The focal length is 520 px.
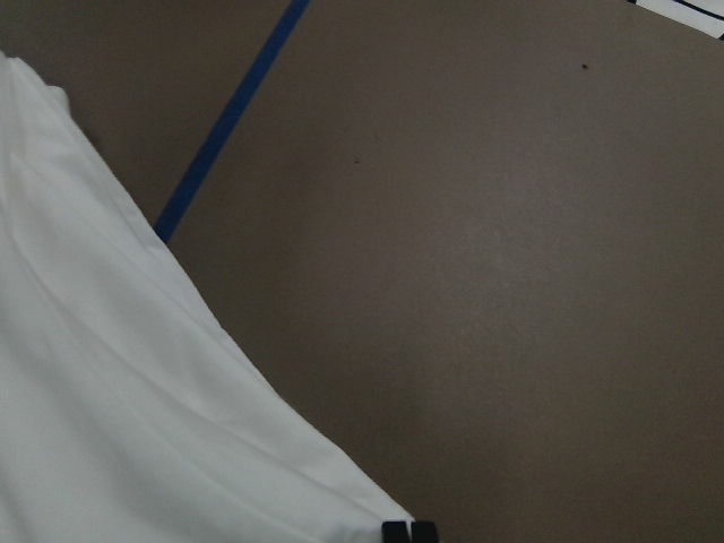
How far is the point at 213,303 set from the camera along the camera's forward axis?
0.803 feet

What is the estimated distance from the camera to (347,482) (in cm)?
19.2

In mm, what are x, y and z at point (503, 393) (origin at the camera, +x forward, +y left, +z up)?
(250, -67, -59)

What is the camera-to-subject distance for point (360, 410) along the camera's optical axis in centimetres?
23.6

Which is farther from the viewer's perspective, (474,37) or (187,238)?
(474,37)

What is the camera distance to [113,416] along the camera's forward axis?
19.1cm

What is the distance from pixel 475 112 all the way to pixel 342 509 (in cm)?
23.5

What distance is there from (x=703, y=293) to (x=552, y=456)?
13.5cm

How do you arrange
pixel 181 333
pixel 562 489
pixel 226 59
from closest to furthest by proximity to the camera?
pixel 181 333 → pixel 562 489 → pixel 226 59

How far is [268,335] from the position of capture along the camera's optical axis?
0.797 ft

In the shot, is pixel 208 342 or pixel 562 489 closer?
pixel 208 342

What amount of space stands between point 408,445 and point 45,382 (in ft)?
0.49

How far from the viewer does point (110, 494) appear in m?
0.18

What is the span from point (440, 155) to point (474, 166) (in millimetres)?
21

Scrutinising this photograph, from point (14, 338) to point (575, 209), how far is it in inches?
11.07

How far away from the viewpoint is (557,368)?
0.26m

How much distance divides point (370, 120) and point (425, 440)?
0.580 feet

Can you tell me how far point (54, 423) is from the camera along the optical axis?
0.19 metres

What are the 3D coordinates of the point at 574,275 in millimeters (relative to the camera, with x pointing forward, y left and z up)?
(282, -114, -3)

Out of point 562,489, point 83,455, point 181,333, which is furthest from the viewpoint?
point 562,489

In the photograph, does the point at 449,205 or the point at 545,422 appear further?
the point at 449,205

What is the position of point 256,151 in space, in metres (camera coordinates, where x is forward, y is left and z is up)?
(0.280, 0.057, 0.064)

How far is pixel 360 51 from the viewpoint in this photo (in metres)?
0.32
